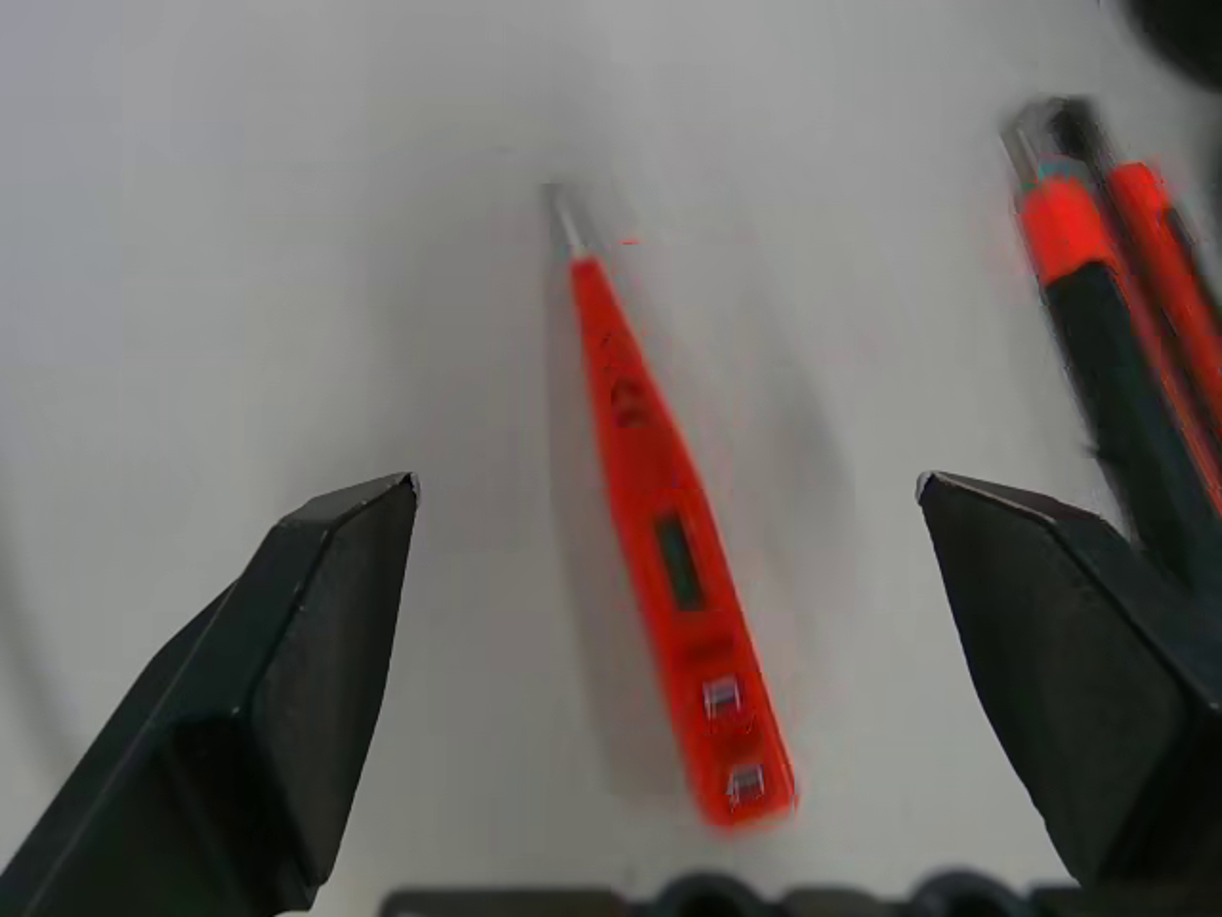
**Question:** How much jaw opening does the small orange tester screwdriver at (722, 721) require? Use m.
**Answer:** 0.017 meters

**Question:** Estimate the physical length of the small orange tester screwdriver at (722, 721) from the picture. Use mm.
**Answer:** 126 millimeters

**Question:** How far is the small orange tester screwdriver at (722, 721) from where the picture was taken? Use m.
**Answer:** 0.131 meters

